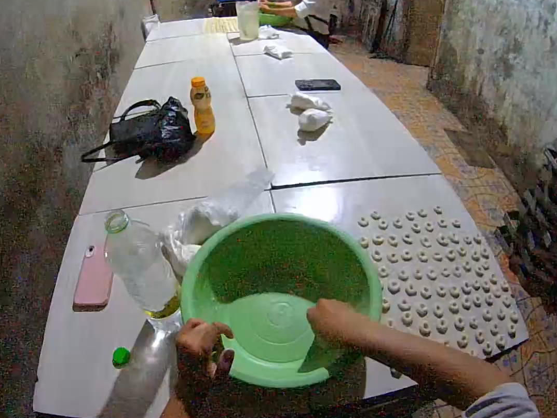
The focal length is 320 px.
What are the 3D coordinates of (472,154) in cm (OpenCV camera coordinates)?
(175.9, -50.4, 244.4)

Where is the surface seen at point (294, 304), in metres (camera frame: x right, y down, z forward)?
(0.031, 0.171, 0.563)

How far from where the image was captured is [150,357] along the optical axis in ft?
1.52

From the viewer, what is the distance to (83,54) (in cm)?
144.1

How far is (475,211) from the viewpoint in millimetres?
2047

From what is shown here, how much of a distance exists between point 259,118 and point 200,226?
0.49 meters

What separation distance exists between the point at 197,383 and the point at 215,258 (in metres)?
0.21

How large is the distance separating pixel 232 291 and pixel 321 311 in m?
0.16

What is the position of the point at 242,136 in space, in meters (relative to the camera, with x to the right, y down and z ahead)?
(-0.099, -0.206, 0.890)

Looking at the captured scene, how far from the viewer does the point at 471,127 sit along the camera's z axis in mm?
2593

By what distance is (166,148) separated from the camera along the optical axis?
79.2 centimetres

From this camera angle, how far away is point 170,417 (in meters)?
0.34

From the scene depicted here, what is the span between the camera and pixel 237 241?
0.52 metres

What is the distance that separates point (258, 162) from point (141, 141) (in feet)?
1.08

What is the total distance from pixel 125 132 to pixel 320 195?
597 mm

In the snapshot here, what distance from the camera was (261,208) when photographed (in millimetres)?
691

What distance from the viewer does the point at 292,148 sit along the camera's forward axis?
85.6 cm
